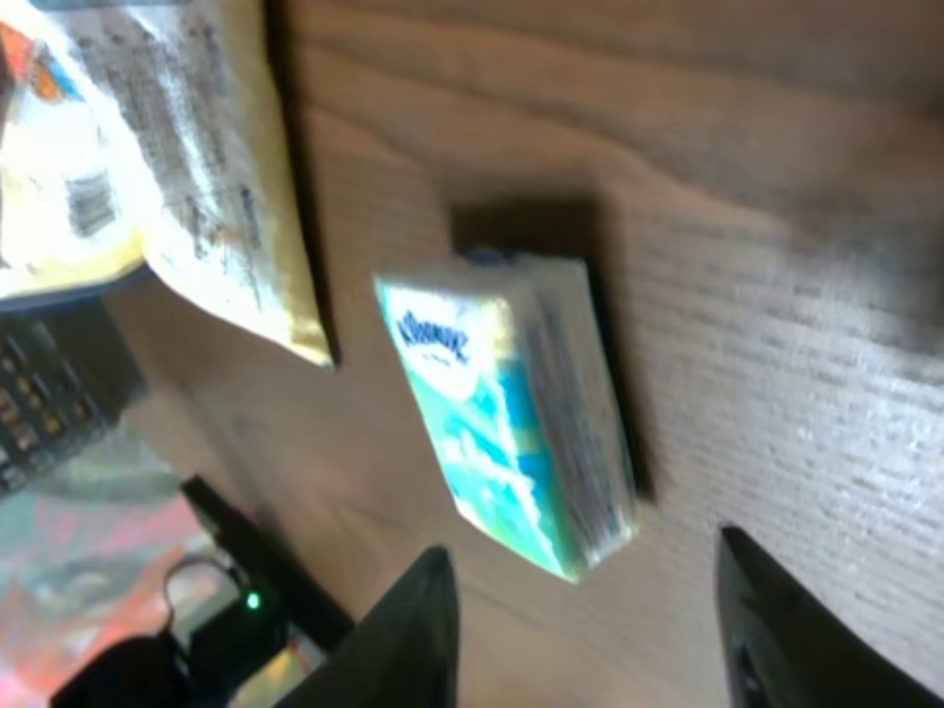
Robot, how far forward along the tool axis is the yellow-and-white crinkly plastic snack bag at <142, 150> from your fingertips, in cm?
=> 9.0 centimetres
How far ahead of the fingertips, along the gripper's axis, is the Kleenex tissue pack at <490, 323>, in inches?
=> 1.6 inches
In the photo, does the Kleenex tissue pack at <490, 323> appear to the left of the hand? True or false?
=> true
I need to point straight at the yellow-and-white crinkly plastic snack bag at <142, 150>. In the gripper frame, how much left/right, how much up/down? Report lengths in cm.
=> left: 10.5 centimetres and up: 5.1 centimetres
